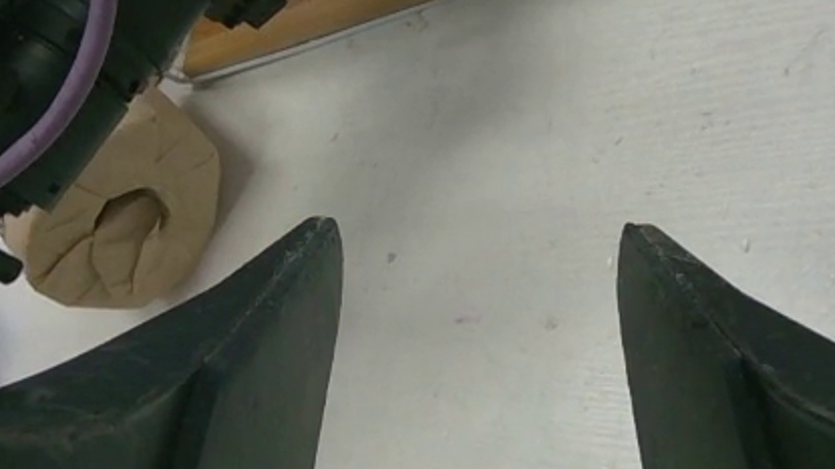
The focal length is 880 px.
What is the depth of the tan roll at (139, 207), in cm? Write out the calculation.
Physical size ~ 10.8 cm
Edges: (45, 294), (210, 143)
Size in pixels = sqrt((210 - 45)**2 + (294 - 143)**2) = 224 px
Depth = focal length * physical size / size in pixels = 880 * 10.8 / 224 = 42.4 cm
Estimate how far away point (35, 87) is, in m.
0.278
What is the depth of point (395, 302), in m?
0.390
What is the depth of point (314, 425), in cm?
12.6
